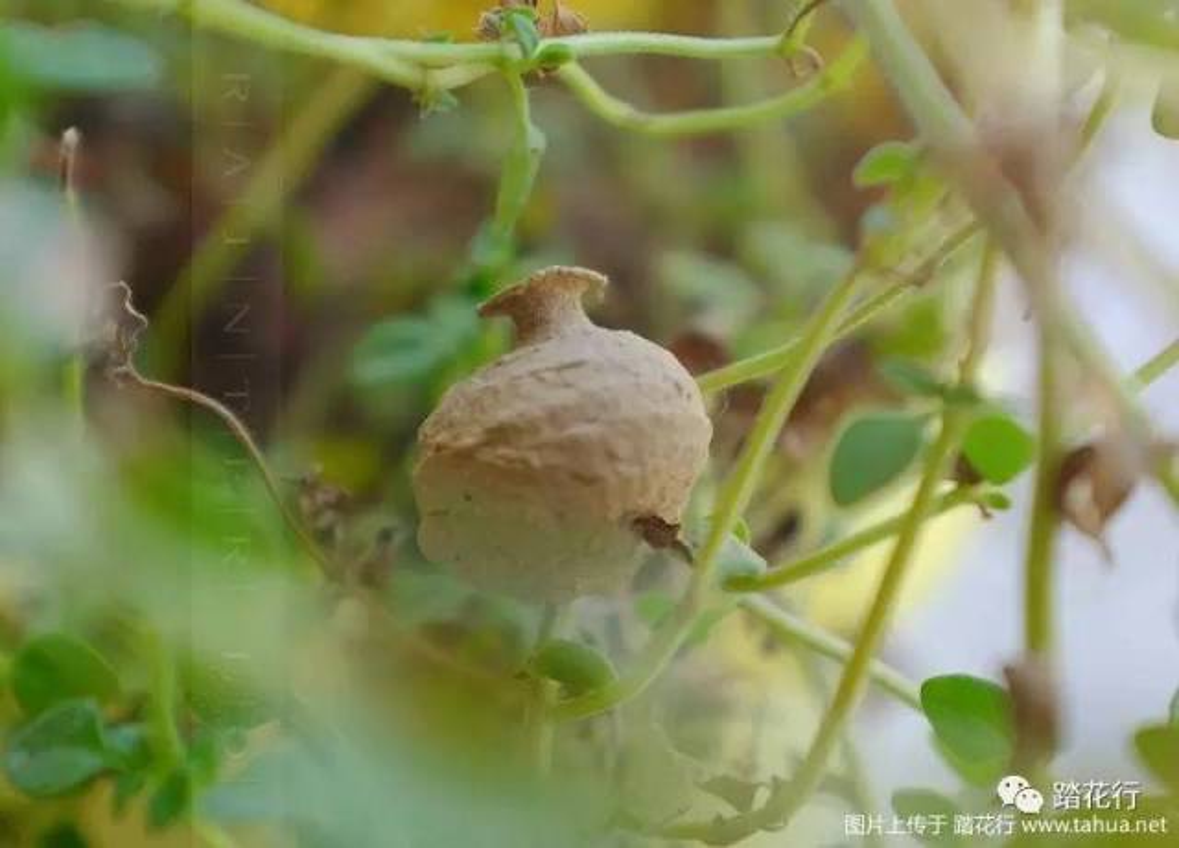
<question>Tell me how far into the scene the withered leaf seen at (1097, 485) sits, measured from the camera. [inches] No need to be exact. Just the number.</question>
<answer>4</answer>
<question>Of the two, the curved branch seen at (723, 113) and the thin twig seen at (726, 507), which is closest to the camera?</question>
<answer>thin twig</answer>
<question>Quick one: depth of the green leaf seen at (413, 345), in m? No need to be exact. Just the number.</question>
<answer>0.14</answer>
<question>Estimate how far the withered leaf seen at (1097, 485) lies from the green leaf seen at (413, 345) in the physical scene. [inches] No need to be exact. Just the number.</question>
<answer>2</answer>
